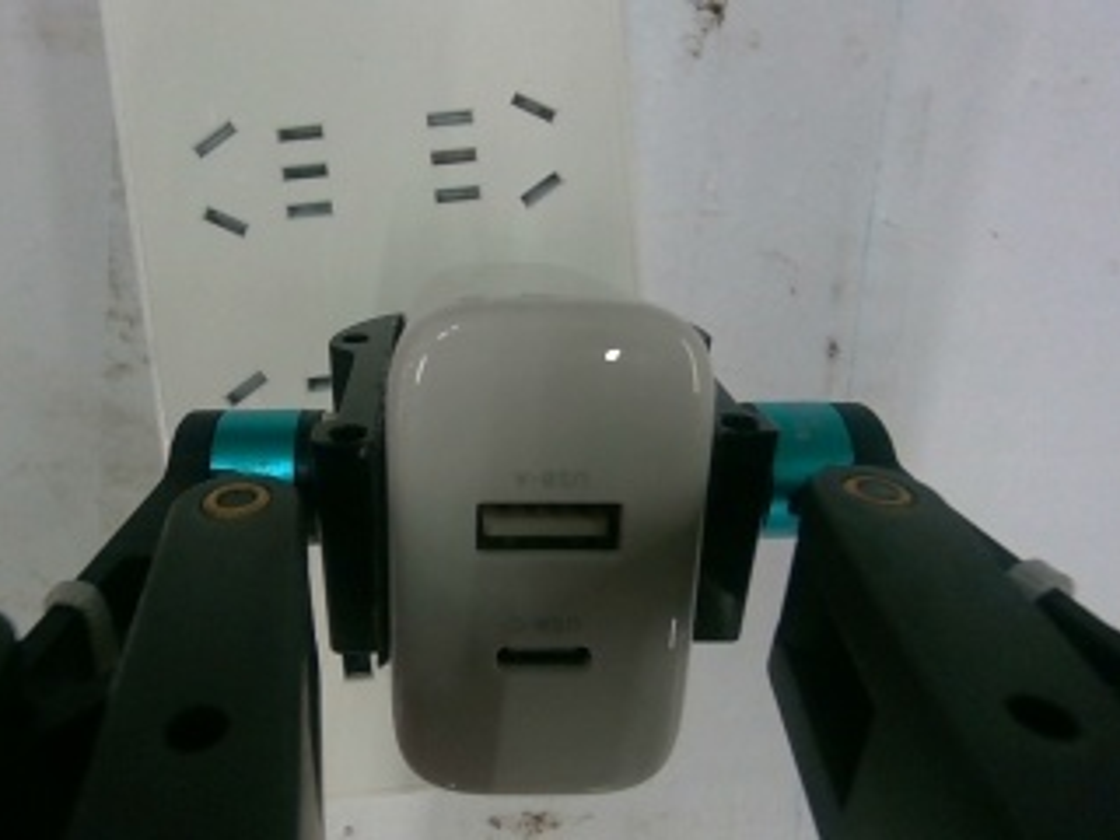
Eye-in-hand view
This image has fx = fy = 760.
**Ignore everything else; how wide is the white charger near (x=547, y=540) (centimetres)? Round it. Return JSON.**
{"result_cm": 3}

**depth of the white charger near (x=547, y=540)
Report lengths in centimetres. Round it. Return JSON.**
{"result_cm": 8}

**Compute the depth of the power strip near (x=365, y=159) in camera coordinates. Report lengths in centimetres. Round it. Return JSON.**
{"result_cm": 13}

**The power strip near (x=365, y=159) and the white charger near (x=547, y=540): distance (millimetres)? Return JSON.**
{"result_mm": 77}

